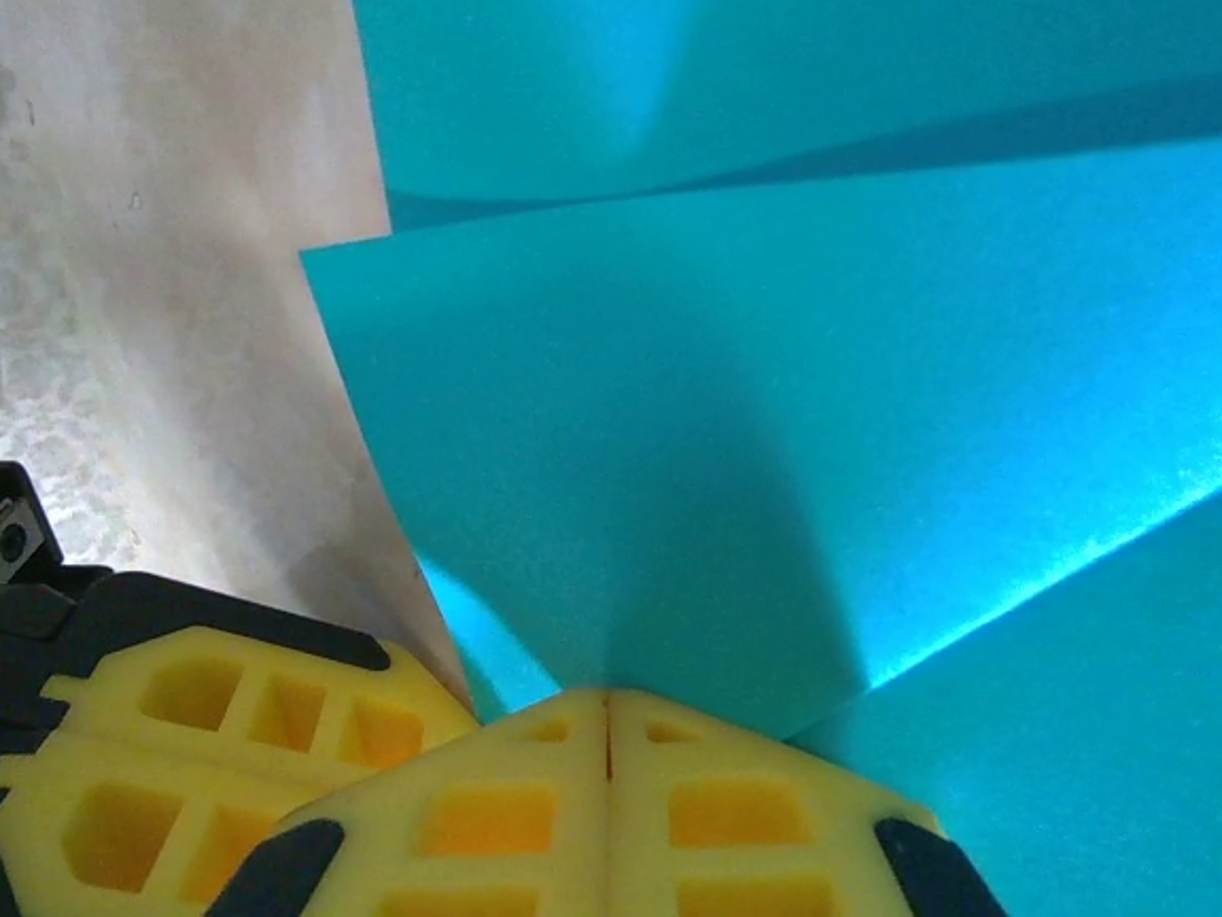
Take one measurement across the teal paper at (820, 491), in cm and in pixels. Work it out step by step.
Physical size: about 4.3 cm
Edge pixels: (790, 185), (841, 702)
Size in pixels = sqrt((841 - 790)^2 + (702 - 185)^2) = 520 px
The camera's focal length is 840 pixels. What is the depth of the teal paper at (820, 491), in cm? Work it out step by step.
Depth = focal length * physical size / size in pixels = 840 * 4.3 / 520 = 6.9 cm
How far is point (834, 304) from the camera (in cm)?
6.1
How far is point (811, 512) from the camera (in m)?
0.068
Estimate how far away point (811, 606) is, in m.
0.070
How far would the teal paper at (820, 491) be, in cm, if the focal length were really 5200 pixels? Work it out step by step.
Depth = focal length * physical size / size in pixels = 5200 * 4.3 / 520 = 43.0 cm
